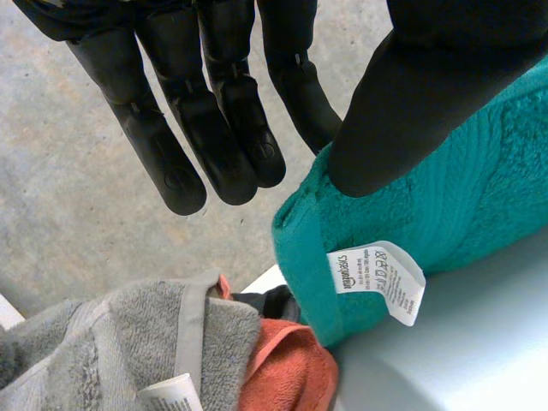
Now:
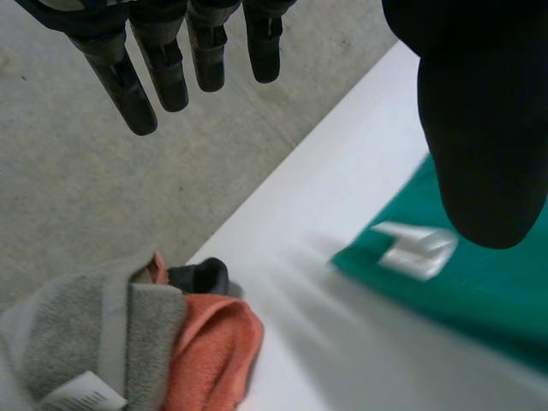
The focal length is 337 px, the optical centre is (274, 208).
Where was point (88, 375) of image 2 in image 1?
[184, 374]
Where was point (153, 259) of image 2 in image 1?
[218, 281]
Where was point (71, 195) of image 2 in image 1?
[140, 211]
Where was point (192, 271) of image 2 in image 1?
[263, 296]
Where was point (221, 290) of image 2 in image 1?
[290, 319]
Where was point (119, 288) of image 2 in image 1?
[197, 299]
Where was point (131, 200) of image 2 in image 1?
[193, 224]
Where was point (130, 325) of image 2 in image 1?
[206, 338]
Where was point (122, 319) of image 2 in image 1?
[198, 330]
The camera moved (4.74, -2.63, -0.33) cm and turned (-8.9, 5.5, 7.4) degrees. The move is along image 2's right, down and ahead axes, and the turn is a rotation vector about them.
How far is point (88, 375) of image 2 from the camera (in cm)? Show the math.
Match in image 1: (184, 374)
Lens distortion: small
Without the rotation = (184, 374) rotated by (8.9, -5.5, -7.4) degrees = (174, 328)
Shift in x = 174 - 88 = 86 px
Pixels from centre = 174 - 274 = -100 px
Depth = (focal length * move right - pixels from centre * move ahead) / shift = (337 * 4.74 - (-100) * (-0.33)) / 86 = (1597.38 - 33) / 86 = 1564.38 / 86 = 18.2 cm
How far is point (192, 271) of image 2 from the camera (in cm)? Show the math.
Match in image 1: (263, 296)
Lens distortion: small
Without the rotation = (263, 296) rotated by (8.9, -5.5, -7.4) degrees = (239, 245)
Shift in x = 239 - 192 = 47 px
Pixels from centre = 239 - 274 = -35 px
Depth = (focal length * move right - pixels from centre * move ahead) / shift = (337 * 4.74 - (-35) * (-0.33)) / 47 = (1597.38 - 11.55) / 47 = 1585.83 / 47 = 33.7 cm
